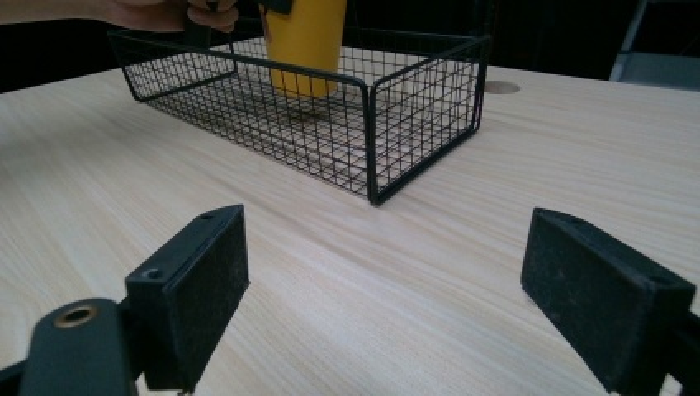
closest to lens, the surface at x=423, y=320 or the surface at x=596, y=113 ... The surface at x=423, y=320
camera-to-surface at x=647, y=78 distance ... 160.9 cm
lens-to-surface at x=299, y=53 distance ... 29.5 cm
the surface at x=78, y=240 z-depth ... 21.9 cm
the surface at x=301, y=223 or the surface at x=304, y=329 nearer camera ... The surface at x=304, y=329
